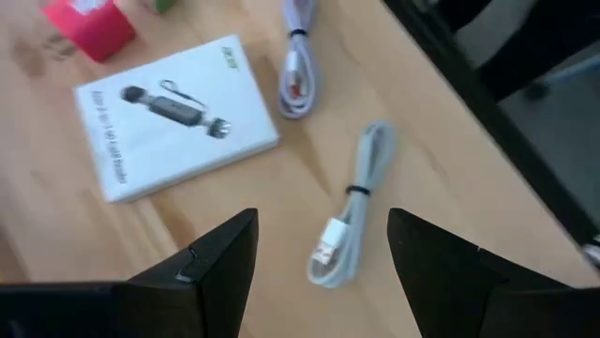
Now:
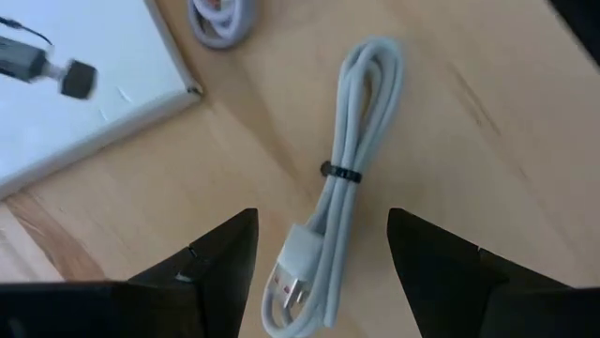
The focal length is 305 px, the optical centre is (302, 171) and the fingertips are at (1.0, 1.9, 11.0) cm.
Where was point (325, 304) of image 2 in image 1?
[350, 267]
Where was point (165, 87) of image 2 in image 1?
[263, 136]
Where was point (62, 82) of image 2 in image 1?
[209, 128]
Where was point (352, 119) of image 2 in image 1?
[367, 159]
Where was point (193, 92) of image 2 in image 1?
[279, 140]
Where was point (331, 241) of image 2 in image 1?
[353, 229]
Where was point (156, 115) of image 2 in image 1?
[254, 151]
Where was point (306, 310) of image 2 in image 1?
[337, 268]
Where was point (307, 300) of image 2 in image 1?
[338, 262]
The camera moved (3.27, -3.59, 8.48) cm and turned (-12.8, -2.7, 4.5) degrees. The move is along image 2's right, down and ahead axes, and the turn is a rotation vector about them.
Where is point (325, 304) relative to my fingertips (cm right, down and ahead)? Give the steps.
Same point in image 1: (350, 267)
Lens distortion: small
Without the rotation = (350, 267) rotated by (12.8, 2.7, -4.5) degrees = (367, 192)
Parallax in y = 192 - 304 = -112 px
Pixels from centre = 192 - 171 = 21 px
Depth = (focal length × move down - pixels from centre × move ahead) / parallax = (305 × (-3.59) - 21 × 8.48) / (-112) = (-1094.95 - 178.08) / (-112) = -1273.03 / (-112) = 11.4 cm
Right of the camera = (x - centre x) × depth / focal length = (325 - 302) × 11.4 / 305 = 0.9 cm
Down from the camera = (y - centre y) × depth / focal length = (304 - 171) × 11.4 / 305 = 5.0 cm
Offset = (right, down, depth) - fingertips = (0.9, 5.0, 11.4) - (1.0, 1.9, 11.0) = (-0.1, 3.1, 0.4) cm
Between the fingers? no
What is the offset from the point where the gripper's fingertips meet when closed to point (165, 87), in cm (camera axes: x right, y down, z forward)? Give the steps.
Same point in image 1: (263, 136)
Lens distortion: small
Without the rotation = (263, 136) rotated by (12.8, 2.7, -4.5) degrees = (270, 67)
Parallax in x = 270 - 165 = 105 px
Pixels from centre = 270 - 302 = -32 px
Depth = (focal length × move right - pixels from centre × move ahead) / parallax = (305 × 3.27 - (-32) × 8.48) / 105 = (997.35 - (-271.36)) / 105 = 1268.71 / 105 = 12.1 cm
Right of the camera = (x - centre x) × depth / focal length = (165 - 302) × 12.1 / 305 = -5.4 cm
Down from the camera = (y - centre y) × depth / focal length = (87 - 171) × 12.1 / 305 = -3.3 cm
Offset = (right, down, depth) - fingertips = (-5.4, -3.3, 12.1) - (1.0, 1.9, 11.0) = (-6.4, -5.2, 1.1) cm
Between the fingers? no
